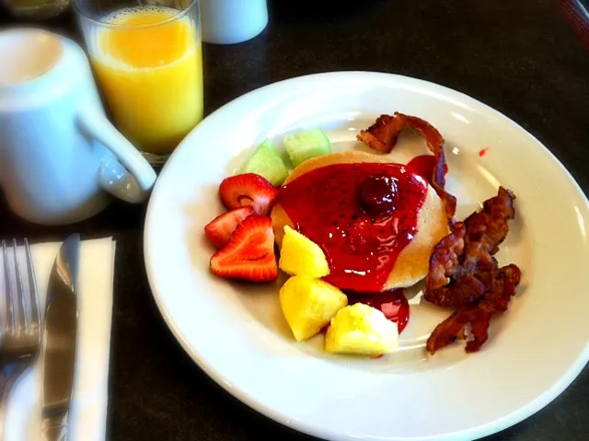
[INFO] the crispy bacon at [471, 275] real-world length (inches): 3.6
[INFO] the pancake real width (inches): 3.7
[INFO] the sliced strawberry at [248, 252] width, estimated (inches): 1.3
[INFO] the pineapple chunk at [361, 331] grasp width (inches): 1.0
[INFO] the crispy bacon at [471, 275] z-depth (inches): 21.7
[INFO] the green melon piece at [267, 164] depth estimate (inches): 24.0
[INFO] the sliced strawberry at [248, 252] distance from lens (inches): 21.7
